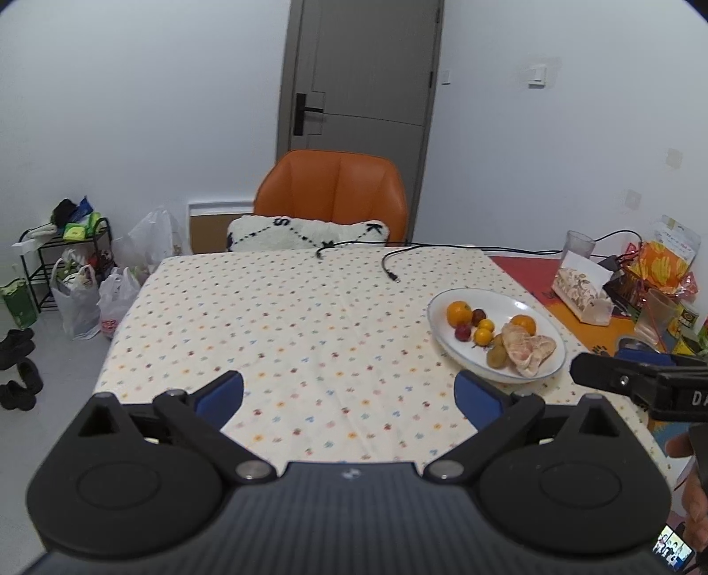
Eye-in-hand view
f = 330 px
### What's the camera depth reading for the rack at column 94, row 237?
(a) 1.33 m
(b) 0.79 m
(a) 1.33 m

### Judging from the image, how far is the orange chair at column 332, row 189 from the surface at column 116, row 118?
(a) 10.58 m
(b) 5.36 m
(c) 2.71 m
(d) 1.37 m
(d) 1.37 m

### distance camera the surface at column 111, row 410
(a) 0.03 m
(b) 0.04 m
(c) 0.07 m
(c) 0.07 m

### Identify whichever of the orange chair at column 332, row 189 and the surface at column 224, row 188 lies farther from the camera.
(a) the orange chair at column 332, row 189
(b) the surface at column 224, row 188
(b) the surface at column 224, row 188

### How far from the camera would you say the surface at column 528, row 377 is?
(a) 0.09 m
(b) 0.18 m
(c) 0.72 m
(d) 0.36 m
(d) 0.36 m

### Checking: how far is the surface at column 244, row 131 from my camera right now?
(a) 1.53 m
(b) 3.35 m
(a) 1.53 m

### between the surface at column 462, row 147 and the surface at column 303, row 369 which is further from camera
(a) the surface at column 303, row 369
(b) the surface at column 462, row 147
(b) the surface at column 462, row 147

